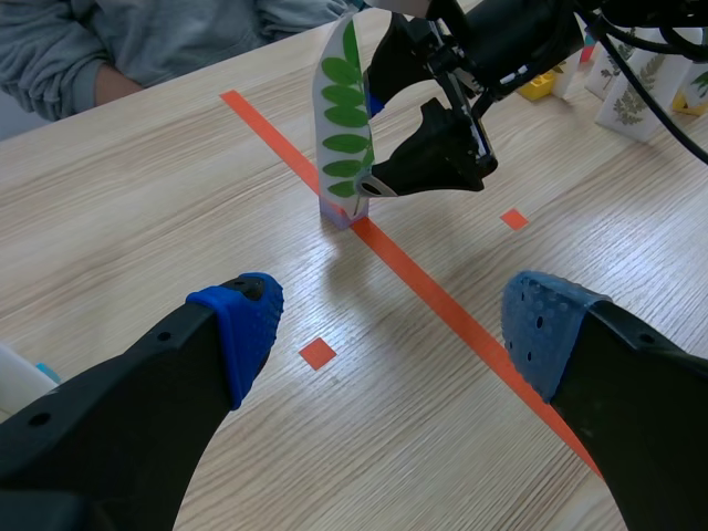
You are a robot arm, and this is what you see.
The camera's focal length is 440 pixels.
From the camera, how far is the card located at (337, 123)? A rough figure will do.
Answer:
That's 299mm.
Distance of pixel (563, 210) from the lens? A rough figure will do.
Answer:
I'd say 407mm.
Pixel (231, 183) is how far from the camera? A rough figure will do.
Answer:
Somewhere near 417mm.
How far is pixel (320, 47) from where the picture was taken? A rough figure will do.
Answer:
It's roughly 562mm from the lens.
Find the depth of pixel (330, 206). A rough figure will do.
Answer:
Pixel (330, 206) sits about 370mm away.
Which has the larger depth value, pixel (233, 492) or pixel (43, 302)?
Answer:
It's pixel (43, 302).
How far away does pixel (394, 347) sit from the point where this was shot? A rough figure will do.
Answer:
Around 324mm.
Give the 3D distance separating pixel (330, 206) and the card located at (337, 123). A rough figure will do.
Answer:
Roughly 85mm.
